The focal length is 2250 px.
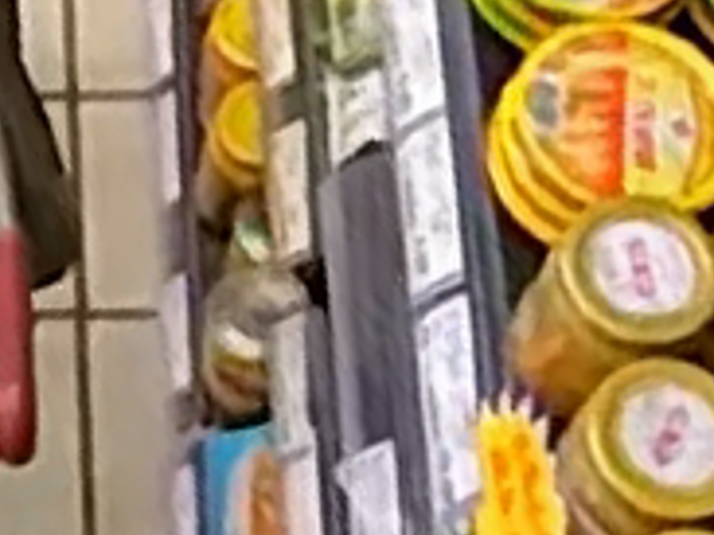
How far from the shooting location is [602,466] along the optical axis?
0.89 m

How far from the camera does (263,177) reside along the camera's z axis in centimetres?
155.5

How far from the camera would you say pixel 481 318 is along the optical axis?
38.86 inches

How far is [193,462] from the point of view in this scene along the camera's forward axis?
162.1 cm

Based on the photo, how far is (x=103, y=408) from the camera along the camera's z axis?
178.3cm

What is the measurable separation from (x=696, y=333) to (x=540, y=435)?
7.4 centimetres

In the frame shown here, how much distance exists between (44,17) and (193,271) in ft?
1.34

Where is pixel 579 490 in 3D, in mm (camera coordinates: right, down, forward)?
(86, 87, 895)

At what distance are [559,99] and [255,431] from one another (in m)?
0.69

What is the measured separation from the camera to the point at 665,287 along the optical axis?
898 millimetres

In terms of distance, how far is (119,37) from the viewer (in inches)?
75.99

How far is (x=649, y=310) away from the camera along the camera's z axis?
2.930 ft

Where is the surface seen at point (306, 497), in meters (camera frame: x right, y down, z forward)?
(-0.031, 0.143, 1.404)

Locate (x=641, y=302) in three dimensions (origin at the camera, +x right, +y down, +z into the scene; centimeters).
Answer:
(10.9, 1.4, 89.5)

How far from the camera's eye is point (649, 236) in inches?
35.63

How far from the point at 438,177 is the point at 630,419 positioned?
0.631 feet
